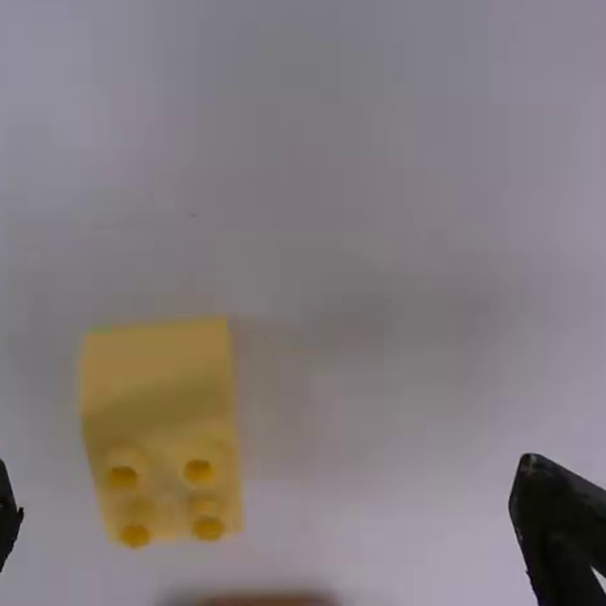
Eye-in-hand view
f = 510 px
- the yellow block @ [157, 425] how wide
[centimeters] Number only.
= 3.0
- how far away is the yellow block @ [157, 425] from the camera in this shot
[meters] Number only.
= 0.098
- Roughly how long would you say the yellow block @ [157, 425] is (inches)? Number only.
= 1.9
